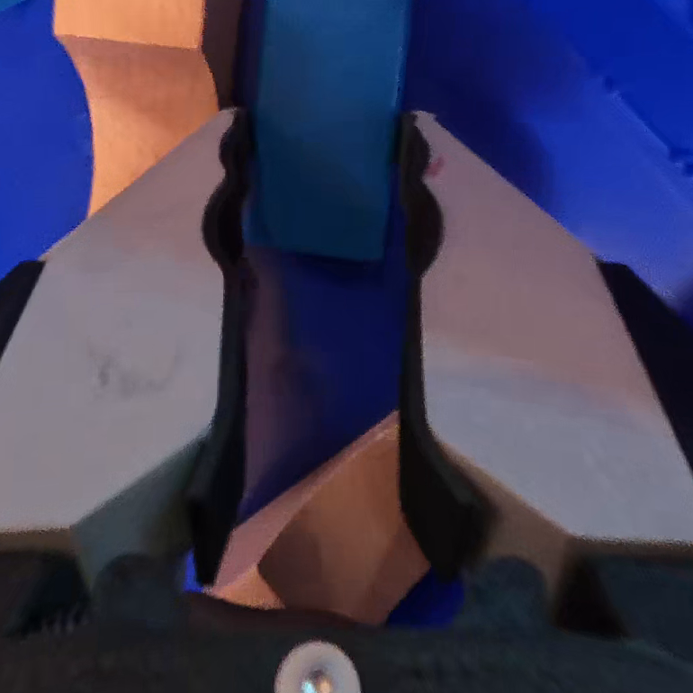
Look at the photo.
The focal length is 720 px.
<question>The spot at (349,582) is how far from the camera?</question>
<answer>169 mm.</answer>
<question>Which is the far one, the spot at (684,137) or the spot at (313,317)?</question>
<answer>The spot at (313,317).</answer>
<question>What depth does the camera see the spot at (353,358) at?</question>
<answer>168 mm.</answer>
